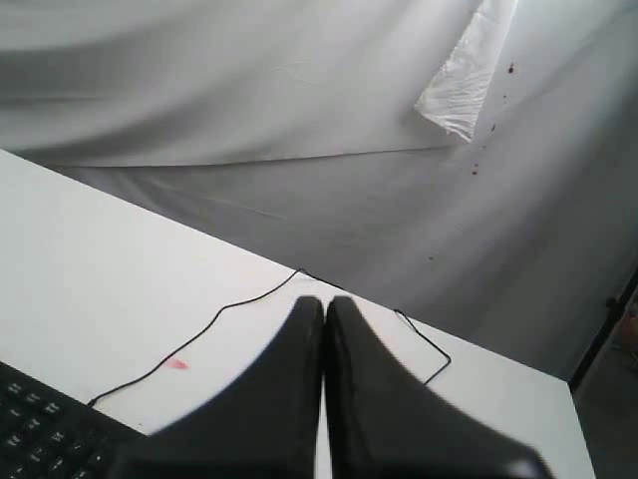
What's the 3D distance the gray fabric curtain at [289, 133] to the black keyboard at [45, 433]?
94.6 centimetres
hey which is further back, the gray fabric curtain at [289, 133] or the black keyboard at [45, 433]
the gray fabric curtain
